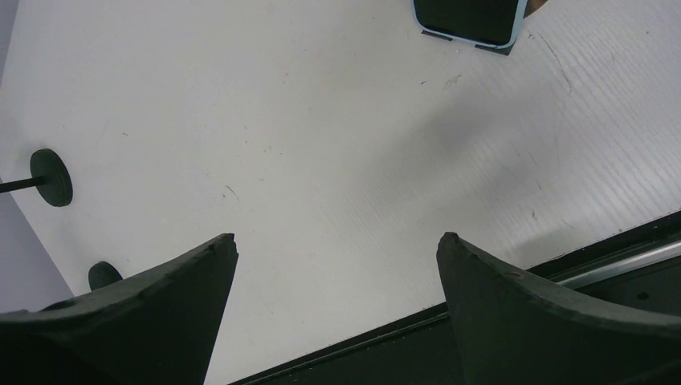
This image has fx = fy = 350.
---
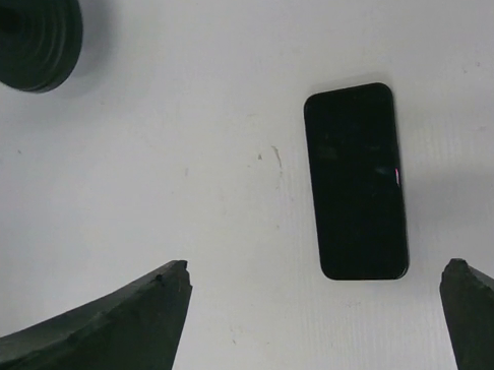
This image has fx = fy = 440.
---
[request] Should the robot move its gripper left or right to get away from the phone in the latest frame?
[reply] Left
